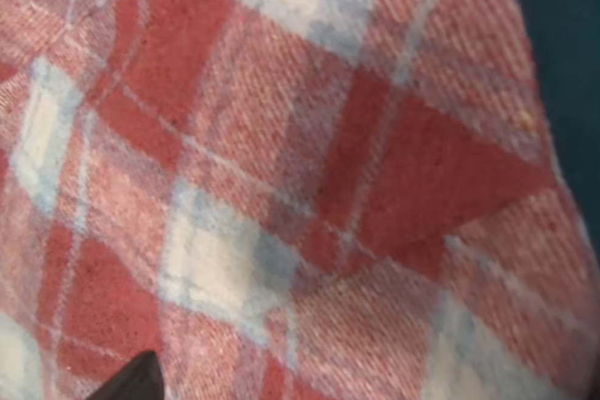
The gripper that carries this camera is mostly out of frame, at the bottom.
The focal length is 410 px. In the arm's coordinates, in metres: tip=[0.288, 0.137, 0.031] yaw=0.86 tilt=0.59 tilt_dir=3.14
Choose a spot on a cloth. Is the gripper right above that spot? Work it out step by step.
Cloth: pixel (148, 59)
Where the gripper would land: (358, 371)
Error right in the picture ≈ -0.068 m
Error up in the picture ≈ 0.075 m
Picture right, in the arm's axes = (cos(yaw), sin(yaw)) = (cos(0.86), sin(0.86)) = (0.652, 0.758)
Picture up, in the arm's axes = (-sin(yaw), cos(yaw)) = (-0.758, 0.652)
Move = error right · picture right + error up · picture up = -0.068 · (0.652, 0.758) + 0.075 · (-0.758, 0.652) = (-0.101, -0.003) m
Goal = tip + move = (0.288, 0.137) + (-0.101, -0.003) = (0.187, 0.134) m
Distance to move = √((-0.101)² + (-0.003)²) = 0.101 m
Lined up (within 0.02 m)? 0.101 ≥ 0.02, so no
